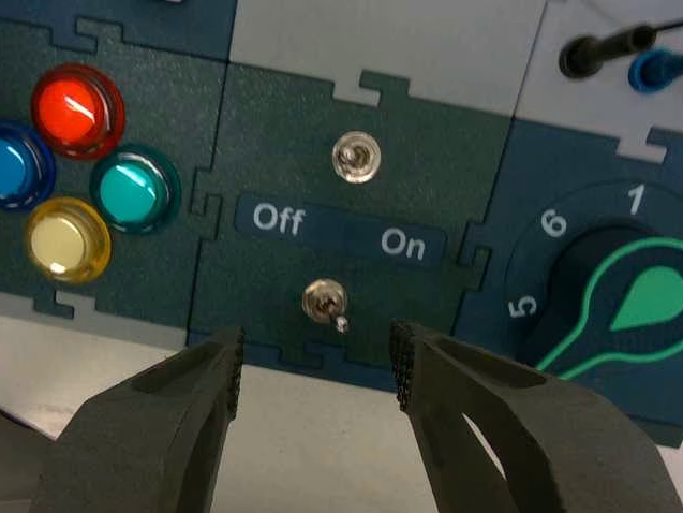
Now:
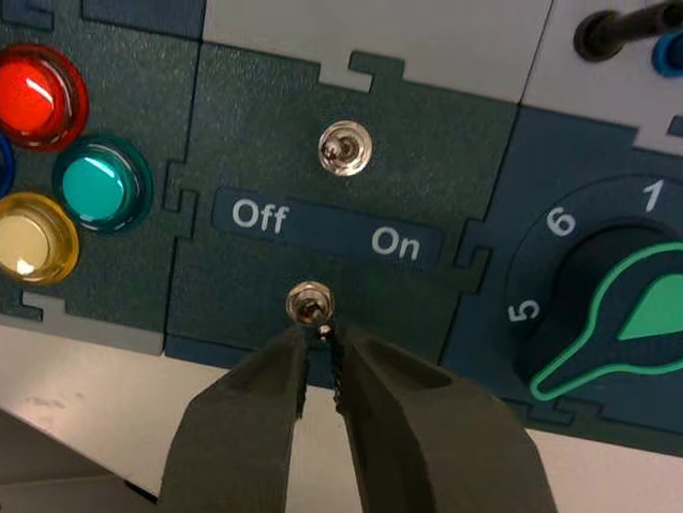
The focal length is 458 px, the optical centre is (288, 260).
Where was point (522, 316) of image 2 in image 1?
[521, 311]
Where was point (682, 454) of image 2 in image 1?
[677, 446]
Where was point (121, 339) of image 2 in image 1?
[147, 336]
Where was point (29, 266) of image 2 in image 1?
[63, 266]
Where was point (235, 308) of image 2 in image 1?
[254, 305]
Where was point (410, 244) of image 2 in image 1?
[416, 244]
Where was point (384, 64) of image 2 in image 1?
[391, 82]
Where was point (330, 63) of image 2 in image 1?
[343, 81]
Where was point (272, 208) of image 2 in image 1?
[290, 212]
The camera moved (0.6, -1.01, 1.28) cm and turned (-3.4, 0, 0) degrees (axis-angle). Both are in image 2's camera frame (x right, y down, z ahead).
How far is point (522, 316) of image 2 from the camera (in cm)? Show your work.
In image 1: (521, 311)
Lens distortion: small
Without the rotation = (521, 311) rotated by (3.4, 0, 0) degrees = (520, 284)
Disparity in y = 284 − 316 = -32 px
Pixels from centre = 284 − 260 = 24 px
Depth = (focal length × move down − pixels from centre × move ahead) ÷ disparity = (458 × (-1.01) − 24 × 1.28) ÷ (-32) = (-462.58 − 30.72) ÷ (-32) = -493.3 ÷ (-32) = 15.4 cm
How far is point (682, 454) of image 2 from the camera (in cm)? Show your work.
In image 1: (677, 446)
Lens distortion: small
Without the rotation = (677, 446) rotated by (3.4, 0, 0) degrees = (669, 415)
Disparity in y = 415 − 454 = -39 px
Pixels from centre = 415 − 260 = 155 px
Depth = (focal length × move down − pixels from centre × move ahead) ÷ disparity = (458 × (-1.01) − 155 × 1.28) ÷ (-39) = (-462.58 − 198.4) ÷ (-39) = -660.98 ÷ (-39) = 16.9 cm
